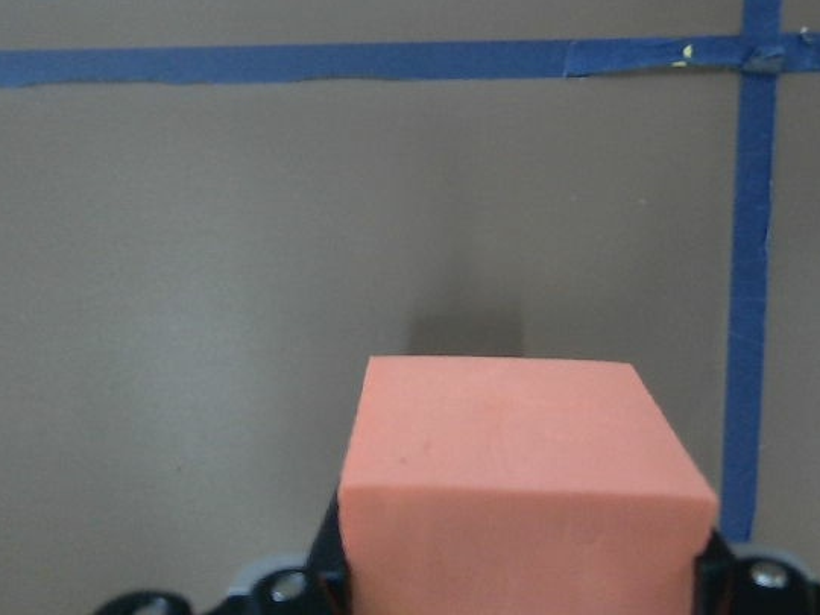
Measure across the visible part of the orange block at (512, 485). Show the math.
Real size ≈ 6.4 cm
Endpoints: (340, 485), (706, 485)
Size in the image = 706 − 340 = 366 px
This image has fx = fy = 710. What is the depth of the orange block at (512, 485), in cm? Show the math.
Distance = focal length × real size ÷ size in the image = 710 × 6.4 ÷ 366 = 12.4 cm
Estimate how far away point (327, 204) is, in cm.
18.9
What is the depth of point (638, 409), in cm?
15.0
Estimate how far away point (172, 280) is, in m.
0.192
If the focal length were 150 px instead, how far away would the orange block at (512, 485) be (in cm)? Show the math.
Distance = focal length × real size ÷ size in the image = 150 × 6.4 ÷ 366 = 2.6 cm
